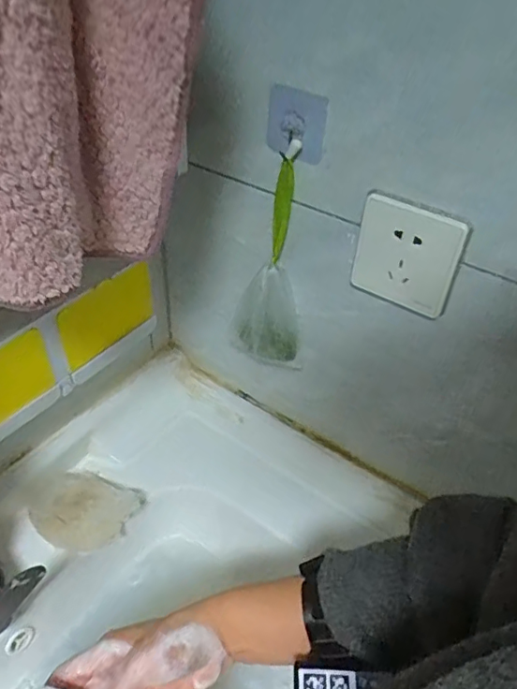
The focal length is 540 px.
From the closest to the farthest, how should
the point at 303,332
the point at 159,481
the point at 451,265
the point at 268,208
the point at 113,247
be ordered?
the point at 113,247 → the point at 451,265 → the point at 268,208 → the point at 303,332 → the point at 159,481

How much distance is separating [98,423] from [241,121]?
0.394 m

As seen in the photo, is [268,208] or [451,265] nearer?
[451,265]

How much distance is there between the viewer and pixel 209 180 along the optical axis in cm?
55.3

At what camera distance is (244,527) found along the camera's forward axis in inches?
24.91

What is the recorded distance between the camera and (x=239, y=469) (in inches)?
26.37

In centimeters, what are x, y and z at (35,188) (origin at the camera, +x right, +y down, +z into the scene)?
(-10.8, -7.6, 26.1)

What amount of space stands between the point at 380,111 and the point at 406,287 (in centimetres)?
14.7

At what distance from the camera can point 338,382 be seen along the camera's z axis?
0.603 meters

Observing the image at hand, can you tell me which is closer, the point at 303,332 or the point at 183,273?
the point at 303,332

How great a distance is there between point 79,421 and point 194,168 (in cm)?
33.0

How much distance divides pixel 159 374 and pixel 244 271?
8.13 inches

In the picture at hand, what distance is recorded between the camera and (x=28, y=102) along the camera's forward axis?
240mm

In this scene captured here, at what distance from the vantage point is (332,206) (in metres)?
0.481

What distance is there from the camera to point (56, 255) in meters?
0.290

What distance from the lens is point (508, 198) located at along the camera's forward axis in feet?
1.350

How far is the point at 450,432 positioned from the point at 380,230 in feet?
0.744

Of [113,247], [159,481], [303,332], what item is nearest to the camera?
[113,247]

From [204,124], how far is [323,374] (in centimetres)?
29.2

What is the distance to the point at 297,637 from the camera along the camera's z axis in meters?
0.395

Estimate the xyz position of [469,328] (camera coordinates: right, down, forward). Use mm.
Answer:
(181, -14, 462)

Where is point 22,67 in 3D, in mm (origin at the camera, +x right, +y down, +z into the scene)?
(-102, -119, 232)

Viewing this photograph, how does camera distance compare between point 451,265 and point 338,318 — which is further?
point 338,318
